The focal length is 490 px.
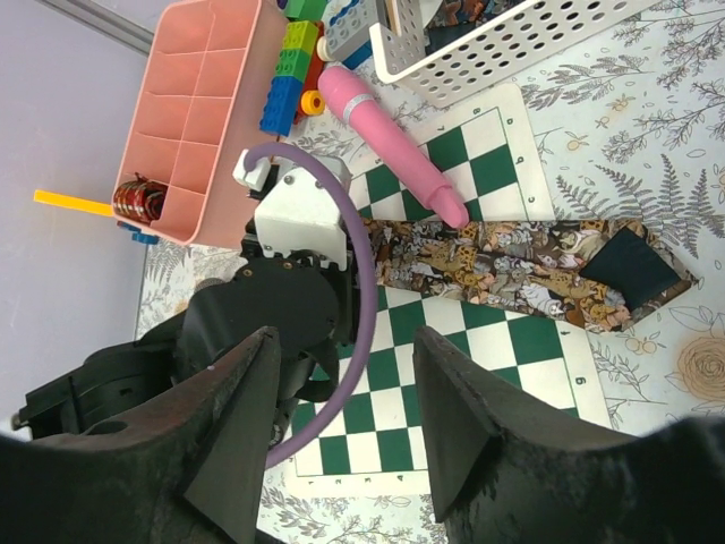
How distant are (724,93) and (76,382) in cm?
44.4

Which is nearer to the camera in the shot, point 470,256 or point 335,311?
point 335,311

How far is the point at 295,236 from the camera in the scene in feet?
1.008

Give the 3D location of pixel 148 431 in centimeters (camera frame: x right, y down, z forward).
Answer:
(-3.2, 2.4, 7.1)

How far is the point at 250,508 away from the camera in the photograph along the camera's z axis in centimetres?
10.9

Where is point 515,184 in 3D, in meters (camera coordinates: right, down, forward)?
(0.129, -0.074, 0.416)

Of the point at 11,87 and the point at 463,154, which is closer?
the point at 463,154

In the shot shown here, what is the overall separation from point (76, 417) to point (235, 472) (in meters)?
0.194

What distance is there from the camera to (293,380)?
0.815 ft

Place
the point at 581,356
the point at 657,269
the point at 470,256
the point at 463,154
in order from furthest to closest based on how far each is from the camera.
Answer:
the point at 463,154, the point at 470,256, the point at 581,356, the point at 657,269

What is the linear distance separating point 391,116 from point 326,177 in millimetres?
260

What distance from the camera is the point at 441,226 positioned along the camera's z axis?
0.449 meters

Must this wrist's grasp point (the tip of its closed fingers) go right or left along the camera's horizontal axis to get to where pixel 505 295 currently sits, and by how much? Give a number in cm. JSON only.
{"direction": "right", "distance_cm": 12.0}

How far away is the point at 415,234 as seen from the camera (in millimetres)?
462

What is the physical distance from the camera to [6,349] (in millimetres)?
695

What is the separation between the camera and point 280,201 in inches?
11.62

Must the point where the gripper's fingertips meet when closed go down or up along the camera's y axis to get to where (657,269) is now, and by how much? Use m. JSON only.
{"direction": "up", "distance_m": 0.022}

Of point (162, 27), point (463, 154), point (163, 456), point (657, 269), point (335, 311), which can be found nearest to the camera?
point (163, 456)

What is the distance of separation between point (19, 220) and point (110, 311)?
19.8 cm

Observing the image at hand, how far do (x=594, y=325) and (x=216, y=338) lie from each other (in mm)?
268

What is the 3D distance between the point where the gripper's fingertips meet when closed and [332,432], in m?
0.376

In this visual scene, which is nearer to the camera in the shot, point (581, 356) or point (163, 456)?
point (163, 456)

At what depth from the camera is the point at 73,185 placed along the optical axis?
765 mm

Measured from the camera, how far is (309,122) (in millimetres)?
583

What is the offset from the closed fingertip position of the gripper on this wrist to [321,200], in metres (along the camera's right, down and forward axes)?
(-0.020, -0.063, 0.144)

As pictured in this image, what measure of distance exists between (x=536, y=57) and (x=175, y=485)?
0.440m

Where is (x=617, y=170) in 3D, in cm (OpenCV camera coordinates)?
(19.1, -7.6, 37.1)
